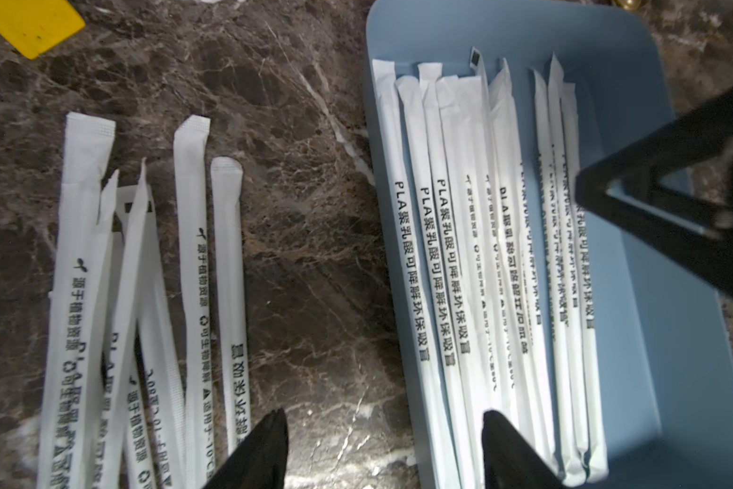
**Question:** how much do we translate the arm in the plane normal to the approach direction to target the storage box at (679, 486)
Reply in plain English.
**Answer:** The end effector points straight at the storage box at (679, 486) after shifting 173 millimeters right and 109 millimeters down.

**Question:** How far back from the lens is the storage box at (679, 486)? Reply in plain English.
**Answer:** Seen from the camera, the storage box at (679, 486) lies at a depth of 181 millimeters.

